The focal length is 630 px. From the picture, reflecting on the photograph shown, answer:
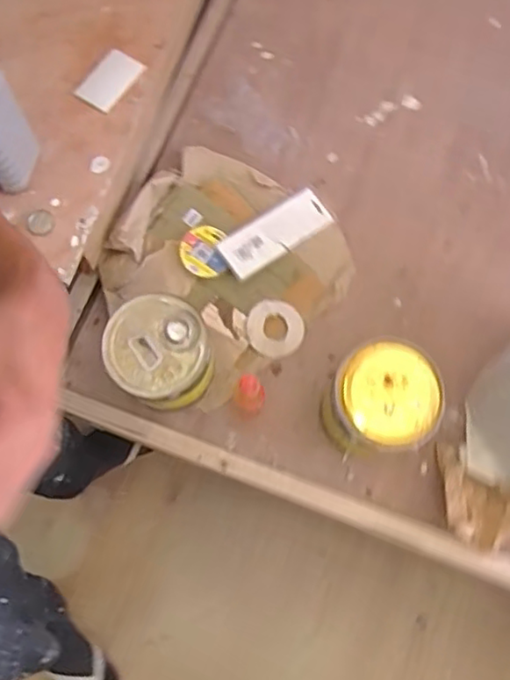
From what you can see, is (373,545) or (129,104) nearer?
(129,104)

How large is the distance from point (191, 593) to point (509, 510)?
70.0 centimetres

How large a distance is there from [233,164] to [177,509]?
75.6cm

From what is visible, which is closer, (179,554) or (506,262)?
(506,262)

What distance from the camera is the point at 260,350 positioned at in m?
1.120

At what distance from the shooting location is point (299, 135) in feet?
3.833

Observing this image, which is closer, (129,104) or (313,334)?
(129,104)

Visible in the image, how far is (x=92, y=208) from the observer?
0.971 m

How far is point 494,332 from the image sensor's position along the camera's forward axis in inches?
44.45

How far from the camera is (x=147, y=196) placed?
3.500ft

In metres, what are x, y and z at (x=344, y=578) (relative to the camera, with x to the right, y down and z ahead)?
(0.199, 0.530, 1.426)

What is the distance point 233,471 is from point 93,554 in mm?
495

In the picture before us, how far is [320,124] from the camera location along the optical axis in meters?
1.193

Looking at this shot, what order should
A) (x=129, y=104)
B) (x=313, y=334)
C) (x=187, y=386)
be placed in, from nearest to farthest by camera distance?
(x=187, y=386) → (x=129, y=104) → (x=313, y=334)

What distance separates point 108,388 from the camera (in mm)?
1062

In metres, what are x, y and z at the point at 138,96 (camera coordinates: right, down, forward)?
(-0.190, -0.398, 1.016)

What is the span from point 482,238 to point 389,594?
787mm

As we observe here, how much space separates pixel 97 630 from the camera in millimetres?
1304

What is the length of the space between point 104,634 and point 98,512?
0.787ft

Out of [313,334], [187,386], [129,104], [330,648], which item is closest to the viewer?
[187,386]

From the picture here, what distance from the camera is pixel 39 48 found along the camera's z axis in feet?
3.242

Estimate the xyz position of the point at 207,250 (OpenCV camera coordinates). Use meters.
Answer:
(-0.084, -0.159, 1.112)

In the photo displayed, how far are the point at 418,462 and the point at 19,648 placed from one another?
0.668 meters
